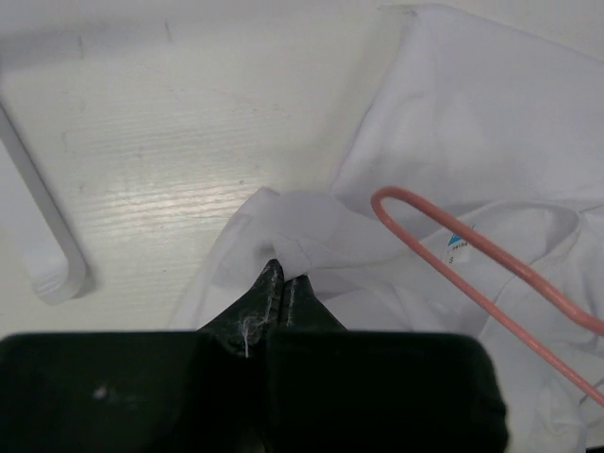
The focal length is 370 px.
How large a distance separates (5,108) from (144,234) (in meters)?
0.135

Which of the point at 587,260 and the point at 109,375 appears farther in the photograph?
the point at 587,260

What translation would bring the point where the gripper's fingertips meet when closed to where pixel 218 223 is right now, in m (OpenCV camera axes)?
(-0.058, -0.022, 0.135)

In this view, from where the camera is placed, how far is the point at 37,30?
26.7cm

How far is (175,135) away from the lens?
0.915ft

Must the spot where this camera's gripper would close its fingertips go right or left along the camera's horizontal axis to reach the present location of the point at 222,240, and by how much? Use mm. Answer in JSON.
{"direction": "left", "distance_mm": 54}

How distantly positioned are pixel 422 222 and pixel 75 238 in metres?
0.262

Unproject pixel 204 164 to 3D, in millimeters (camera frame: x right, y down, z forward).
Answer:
(-74, -50, 282)

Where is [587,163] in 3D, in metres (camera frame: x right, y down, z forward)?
(0.231, -0.054, 0.297)

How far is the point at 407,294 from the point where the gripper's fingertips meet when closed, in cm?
13.5

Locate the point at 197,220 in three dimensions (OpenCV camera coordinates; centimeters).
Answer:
(-8.0, -0.7, 28.4)

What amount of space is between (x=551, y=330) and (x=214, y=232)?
0.265 m

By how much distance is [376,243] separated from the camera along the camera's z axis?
254mm

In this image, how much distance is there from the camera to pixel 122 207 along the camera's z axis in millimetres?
279

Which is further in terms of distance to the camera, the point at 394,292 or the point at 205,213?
the point at 205,213

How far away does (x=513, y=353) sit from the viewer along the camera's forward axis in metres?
0.275

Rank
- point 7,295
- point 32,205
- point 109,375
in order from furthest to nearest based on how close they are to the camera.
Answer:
point 7,295 → point 32,205 → point 109,375

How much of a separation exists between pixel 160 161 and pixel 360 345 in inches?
10.90

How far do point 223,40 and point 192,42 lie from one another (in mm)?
23

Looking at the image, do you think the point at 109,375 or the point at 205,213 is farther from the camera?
the point at 205,213

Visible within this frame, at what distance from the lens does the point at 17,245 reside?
255mm

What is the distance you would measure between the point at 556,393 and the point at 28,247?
1.335 feet

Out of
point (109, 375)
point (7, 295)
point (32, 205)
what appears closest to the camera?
point (109, 375)

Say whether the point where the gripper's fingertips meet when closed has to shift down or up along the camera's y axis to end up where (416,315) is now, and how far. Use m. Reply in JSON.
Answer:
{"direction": "down", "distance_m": 0.042}

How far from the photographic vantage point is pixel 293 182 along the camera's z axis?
0.943ft

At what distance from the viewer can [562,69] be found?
11.67 inches

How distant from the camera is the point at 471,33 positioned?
0.947 feet
